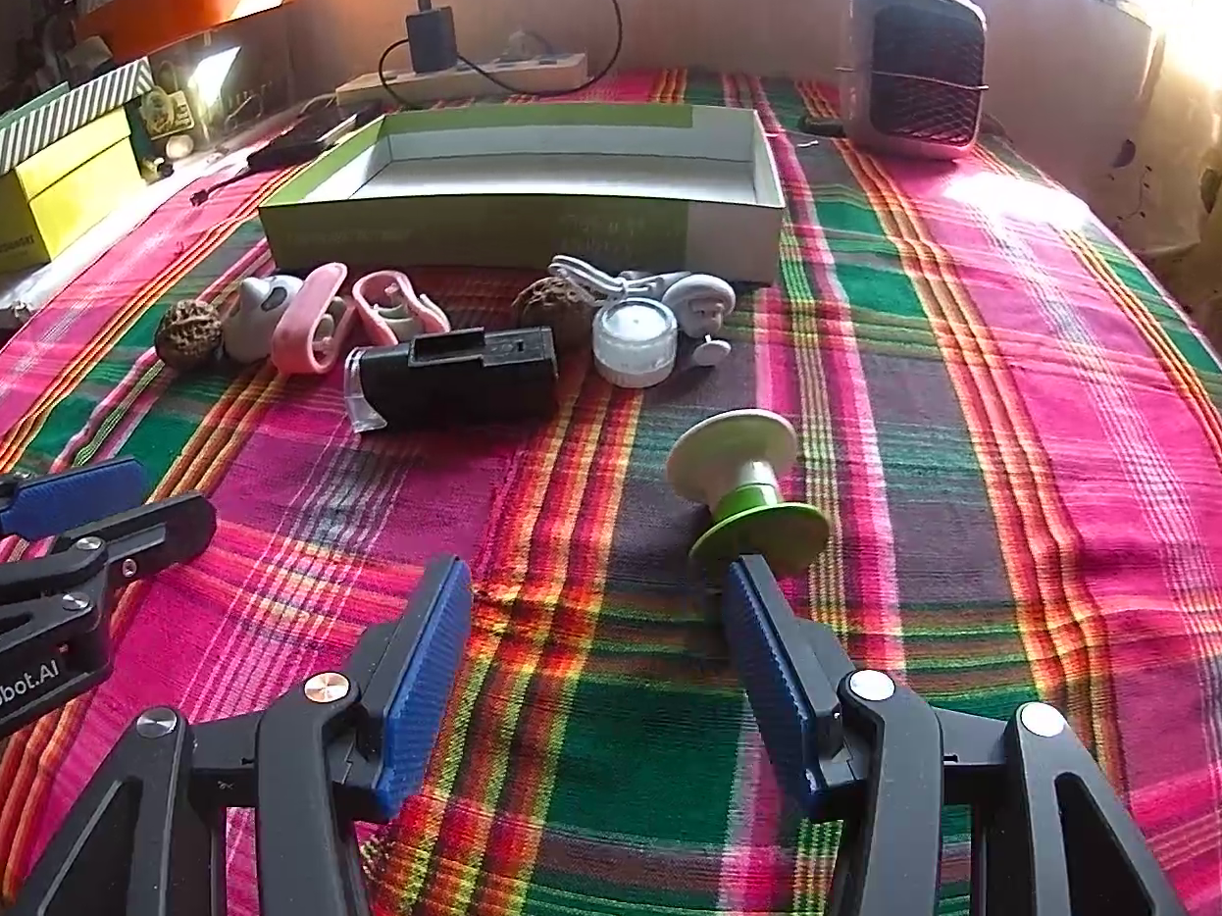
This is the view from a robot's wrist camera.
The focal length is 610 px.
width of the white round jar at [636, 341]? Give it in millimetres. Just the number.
28
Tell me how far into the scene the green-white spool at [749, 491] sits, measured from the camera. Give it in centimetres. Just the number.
13.2
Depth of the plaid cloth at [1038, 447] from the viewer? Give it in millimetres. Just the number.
167
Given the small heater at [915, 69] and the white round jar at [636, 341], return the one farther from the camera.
small heater
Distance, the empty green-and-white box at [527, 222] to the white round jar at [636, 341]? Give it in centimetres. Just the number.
8.5
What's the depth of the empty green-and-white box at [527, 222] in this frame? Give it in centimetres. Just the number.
23.6
